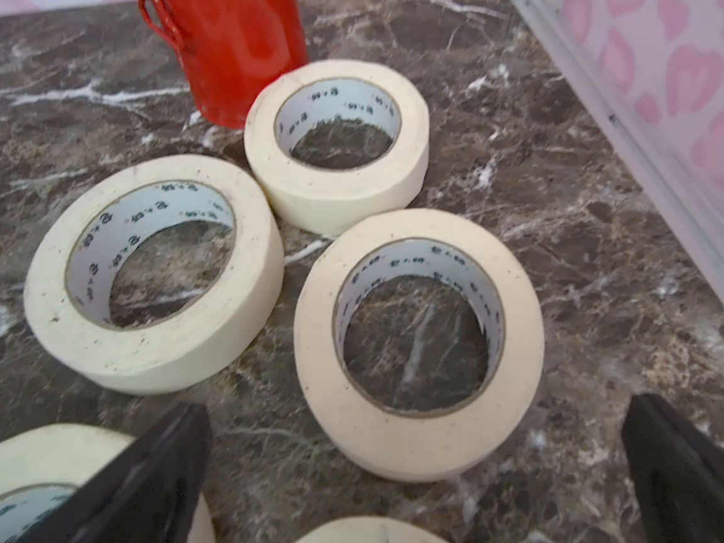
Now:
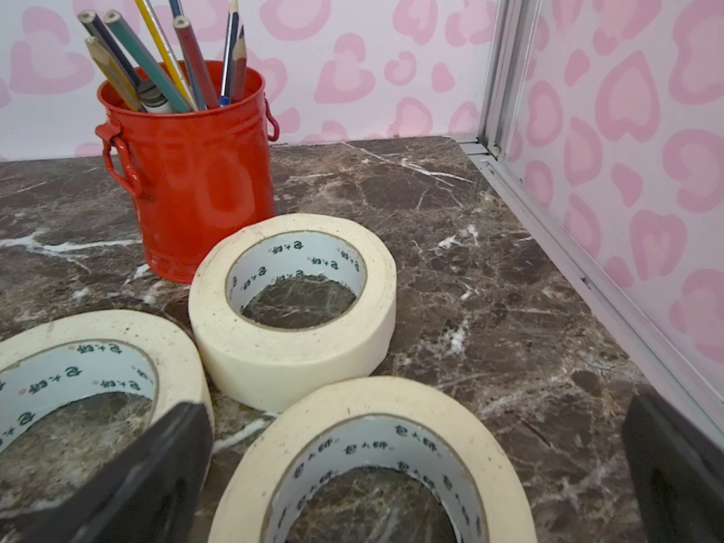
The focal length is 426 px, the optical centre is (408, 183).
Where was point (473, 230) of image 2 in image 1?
[503, 71]
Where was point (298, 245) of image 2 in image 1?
[334, 92]
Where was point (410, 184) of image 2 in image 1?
[440, 22]
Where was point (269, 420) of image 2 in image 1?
[327, 241]
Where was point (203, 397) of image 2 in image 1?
[271, 224]
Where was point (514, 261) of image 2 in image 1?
[543, 101]
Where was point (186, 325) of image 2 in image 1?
[245, 166]
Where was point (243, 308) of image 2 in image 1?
[291, 150]
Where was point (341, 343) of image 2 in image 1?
[382, 182]
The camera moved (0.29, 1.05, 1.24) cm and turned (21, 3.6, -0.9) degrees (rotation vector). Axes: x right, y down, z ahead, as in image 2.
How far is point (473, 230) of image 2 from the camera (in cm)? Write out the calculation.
Same point in image 1: (503, 71)
Lens distortion: small, but non-square pixels can throw off triangulation
Depth ≈ 36.0 cm
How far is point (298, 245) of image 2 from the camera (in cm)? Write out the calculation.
Same point in image 1: (334, 92)
Lens distortion: small
Without the rotation = (334, 92) rotated by (-21, -3.6, 0.9) degrees = (307, 249)
Shift in x = 307 − 298 = 9 px, too small to triangulate
Depth ≈ 28.7 cm
